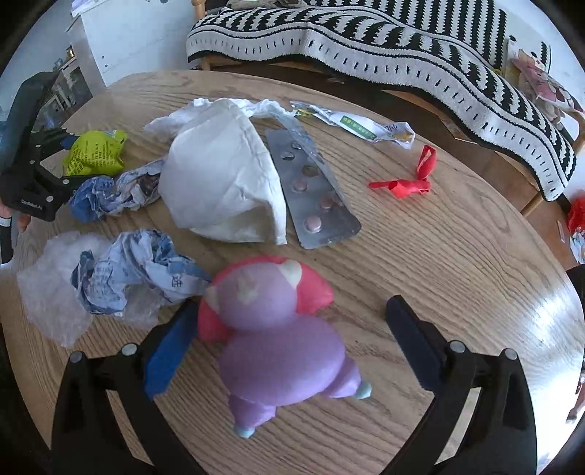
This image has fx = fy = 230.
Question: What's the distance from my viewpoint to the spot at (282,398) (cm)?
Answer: 6.3

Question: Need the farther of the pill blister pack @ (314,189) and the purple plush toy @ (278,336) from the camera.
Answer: pill blister pack

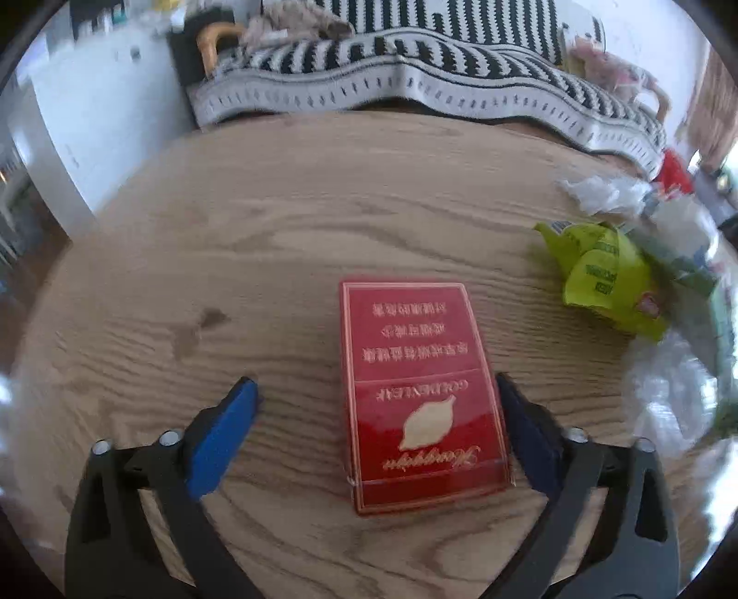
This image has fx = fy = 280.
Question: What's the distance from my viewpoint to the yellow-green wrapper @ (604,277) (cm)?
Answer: 8.9

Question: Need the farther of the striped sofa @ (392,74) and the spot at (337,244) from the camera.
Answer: striped sofa @ (392,74)

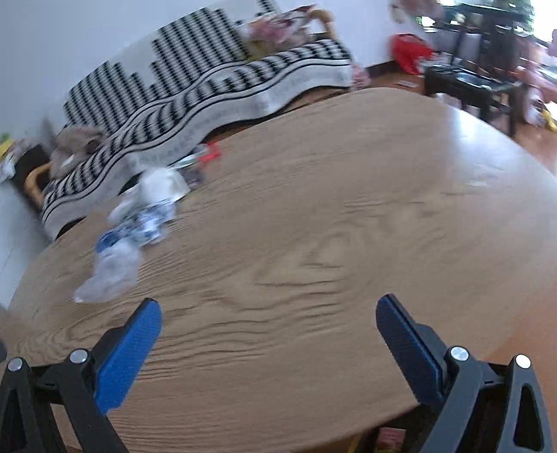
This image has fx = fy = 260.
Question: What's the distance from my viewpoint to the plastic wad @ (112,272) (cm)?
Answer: 28.6

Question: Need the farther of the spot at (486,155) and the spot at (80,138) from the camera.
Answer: spot at (80,138)

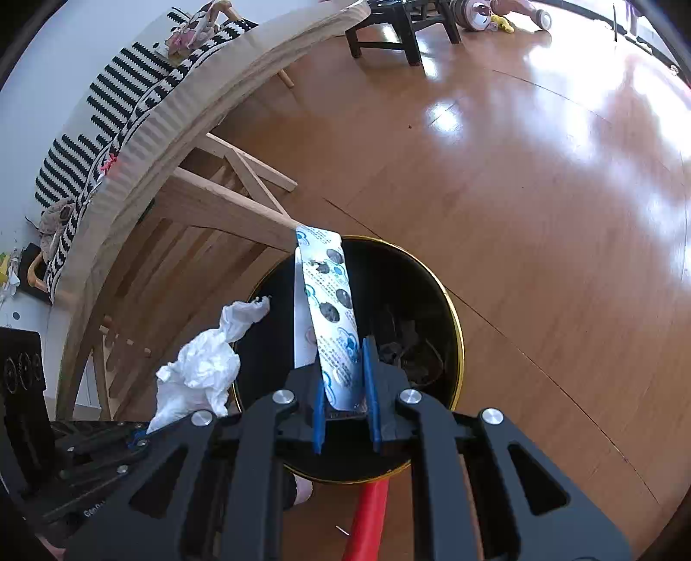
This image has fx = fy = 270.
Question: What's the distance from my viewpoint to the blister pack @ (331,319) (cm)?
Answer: 12.1

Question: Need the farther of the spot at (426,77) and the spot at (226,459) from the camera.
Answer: spot at (426,77)

